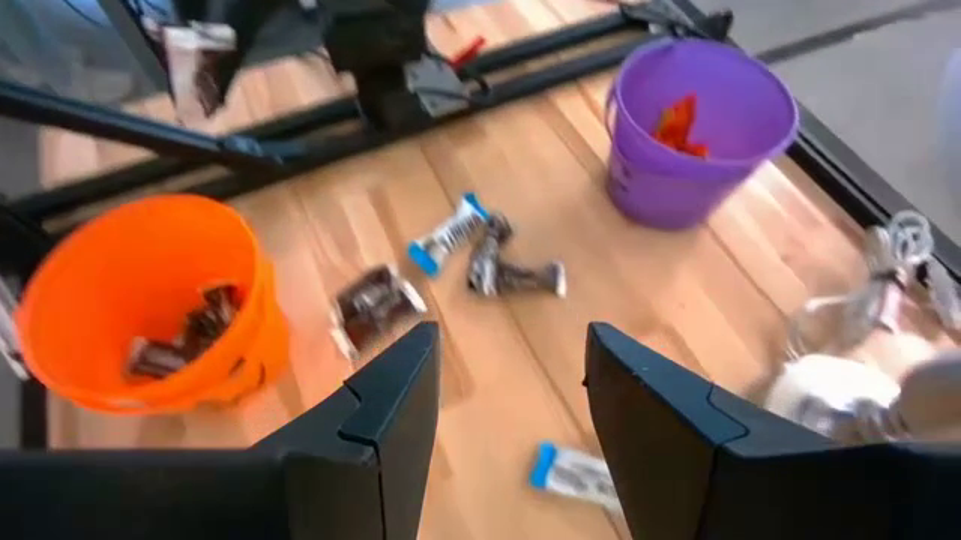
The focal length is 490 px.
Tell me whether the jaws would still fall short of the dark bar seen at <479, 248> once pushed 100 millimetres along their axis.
yes

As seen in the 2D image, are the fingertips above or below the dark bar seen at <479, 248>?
below

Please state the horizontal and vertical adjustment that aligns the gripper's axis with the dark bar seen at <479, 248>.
10 millimetres left, 83 millimetres down

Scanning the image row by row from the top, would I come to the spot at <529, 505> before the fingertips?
no

